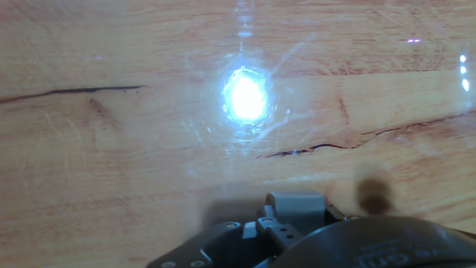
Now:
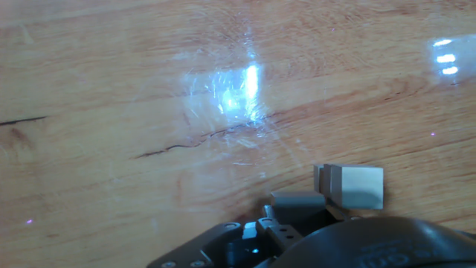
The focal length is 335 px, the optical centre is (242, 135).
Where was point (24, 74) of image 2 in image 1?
[117, 21]
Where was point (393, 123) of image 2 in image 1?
out of view
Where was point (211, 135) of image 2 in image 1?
[378, 133]
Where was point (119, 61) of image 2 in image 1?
[255, 17]
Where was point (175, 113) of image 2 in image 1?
[329, 98]
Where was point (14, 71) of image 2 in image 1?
[102, 16]
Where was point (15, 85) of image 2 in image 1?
[101, 37]
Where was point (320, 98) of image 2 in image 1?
out of view
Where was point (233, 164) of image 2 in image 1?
[406, 179]
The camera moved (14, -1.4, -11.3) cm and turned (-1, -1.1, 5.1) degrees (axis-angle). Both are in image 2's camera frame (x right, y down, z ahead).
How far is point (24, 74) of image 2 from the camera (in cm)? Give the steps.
In image 1: (117, 21)
Lens distortion: small
Corrected for the turn = (117, 21) rotated by (1, 1.1, -5.1) degrees = (114, 27)
Parallax in x = 114 - 24 = 90 px
Pixels from centre = 114 - 242 = -128 px
Depth = (focal length · move right - pixels from centre · move ahead) / parallax = (335 · 14 - (-128) · (-11.3)) / 90 = (4690 - 1446.4) / 90 = 3243.6 / 90 = 36.0 cm
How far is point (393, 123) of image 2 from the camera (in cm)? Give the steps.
In image 1: out of view, so can't triangulate
Depth ≈ 36.3 cm
